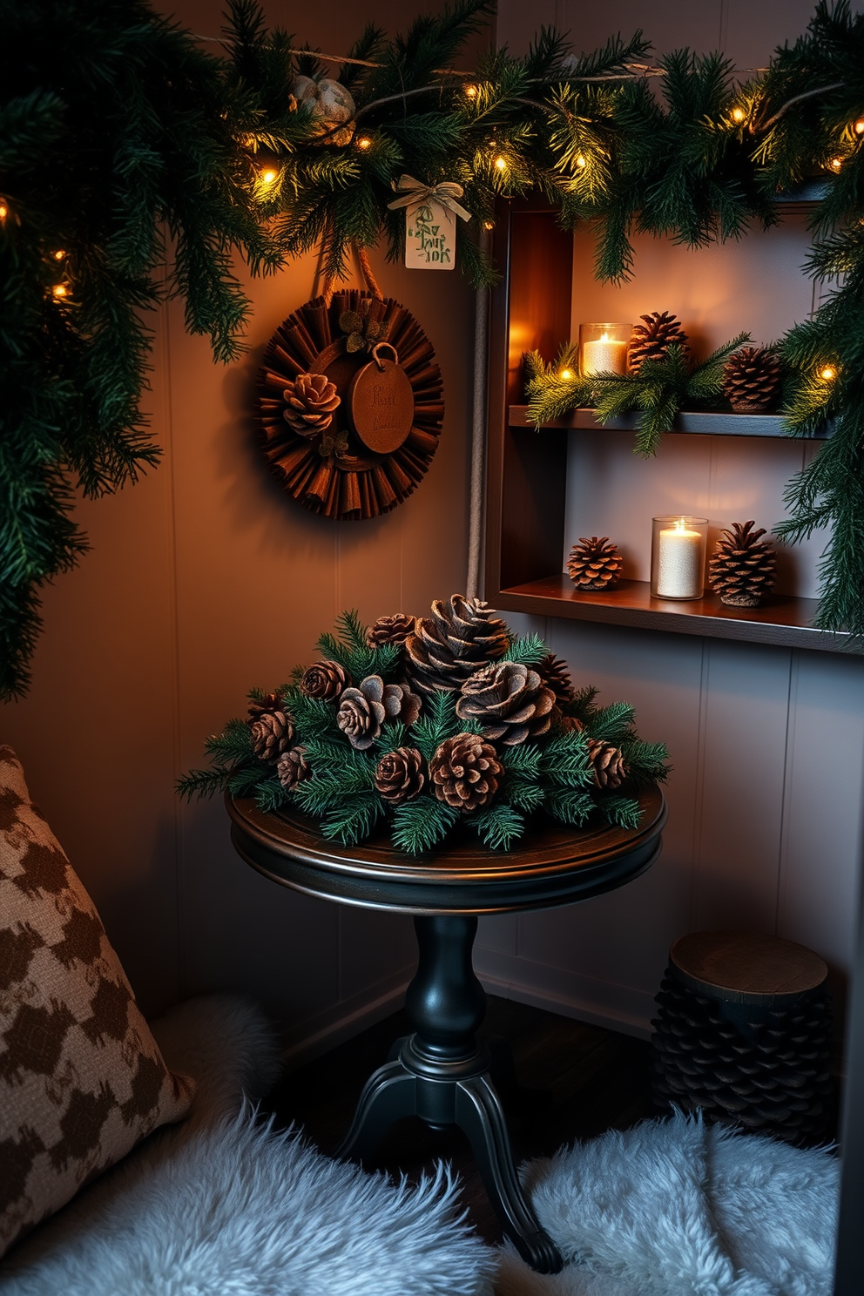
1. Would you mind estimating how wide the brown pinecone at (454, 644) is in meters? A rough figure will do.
0.1
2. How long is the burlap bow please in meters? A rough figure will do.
0.1
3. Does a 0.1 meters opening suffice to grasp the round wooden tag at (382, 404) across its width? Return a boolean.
True
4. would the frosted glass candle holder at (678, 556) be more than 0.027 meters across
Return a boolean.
True
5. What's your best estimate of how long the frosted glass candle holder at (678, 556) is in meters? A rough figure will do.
0.1
